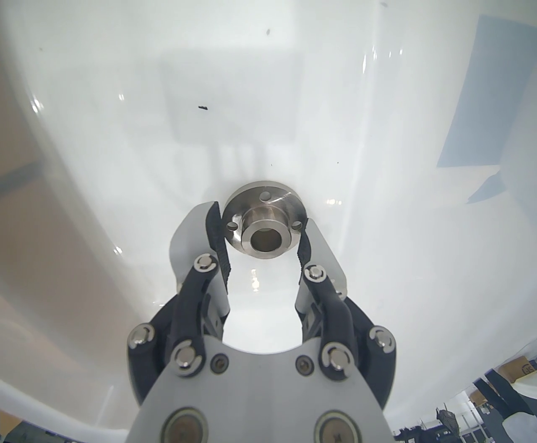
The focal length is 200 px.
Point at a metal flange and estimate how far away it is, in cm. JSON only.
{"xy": [264, 218], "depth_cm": 11.7}
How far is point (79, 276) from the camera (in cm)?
12.7
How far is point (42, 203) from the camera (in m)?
0.105
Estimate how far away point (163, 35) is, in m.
0.083
